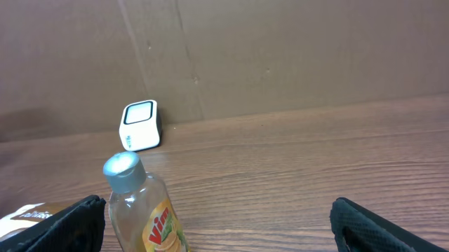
Prompt: From the wrist camera's point of view, how high or low is the bottle relative to the gripper's aim?
Response: 8.0 centimeters down in the wrist view.

Prompt: gripper to the bottle: go left or go right?
Response: Pretty sure it's left.

Prompt: Question for the scene: gripper goes 5.2 centimeters ahead in its facing direction — is the bottle still beyond it? Answer yes or no.
Response: Yes

